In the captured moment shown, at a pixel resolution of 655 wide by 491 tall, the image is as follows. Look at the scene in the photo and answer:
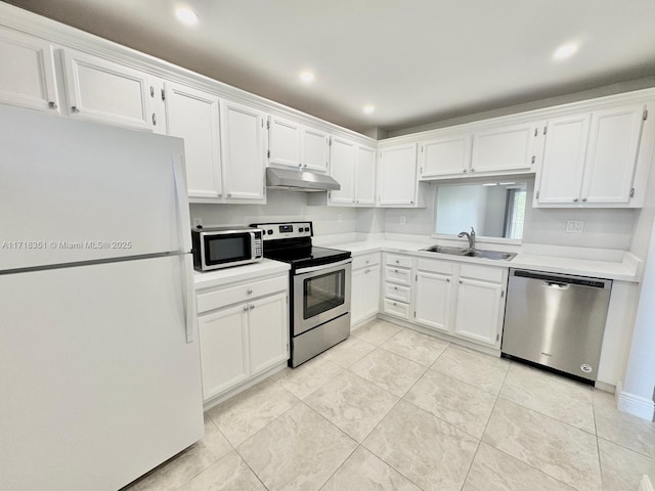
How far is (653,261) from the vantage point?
1.73 metres

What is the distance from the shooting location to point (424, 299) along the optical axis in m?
2.95

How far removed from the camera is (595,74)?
2168mm

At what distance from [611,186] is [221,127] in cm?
319

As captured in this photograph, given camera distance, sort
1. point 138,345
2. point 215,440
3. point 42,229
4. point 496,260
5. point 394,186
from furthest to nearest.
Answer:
point 394,186
point 496,260
point 215,440
point 138,345
point 42,229

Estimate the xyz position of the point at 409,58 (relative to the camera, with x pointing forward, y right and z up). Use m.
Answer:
(2.01, 0.63, 1.42)

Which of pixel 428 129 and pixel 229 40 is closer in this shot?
pixel 229 40

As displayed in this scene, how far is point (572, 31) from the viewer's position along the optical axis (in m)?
1.65

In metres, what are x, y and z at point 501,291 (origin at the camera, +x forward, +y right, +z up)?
(2.45, 1.63, -0.42)

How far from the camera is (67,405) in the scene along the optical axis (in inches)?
42.9

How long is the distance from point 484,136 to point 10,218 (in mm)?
3470

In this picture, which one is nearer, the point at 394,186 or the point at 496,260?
the point at 496,260

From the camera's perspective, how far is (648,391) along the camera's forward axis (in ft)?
5.88

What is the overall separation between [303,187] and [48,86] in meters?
1.70

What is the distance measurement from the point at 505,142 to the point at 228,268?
9.43ft

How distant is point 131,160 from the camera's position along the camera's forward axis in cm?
117

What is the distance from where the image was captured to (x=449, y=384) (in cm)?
216

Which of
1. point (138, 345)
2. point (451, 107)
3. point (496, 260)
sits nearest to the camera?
point (138, 345)

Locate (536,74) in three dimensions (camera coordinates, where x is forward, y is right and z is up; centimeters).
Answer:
(219, 174, 143)

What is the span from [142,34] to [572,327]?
3.86m

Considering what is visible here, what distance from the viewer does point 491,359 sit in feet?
8.30

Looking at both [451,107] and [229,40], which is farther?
[451,107]

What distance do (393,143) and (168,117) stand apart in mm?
2588
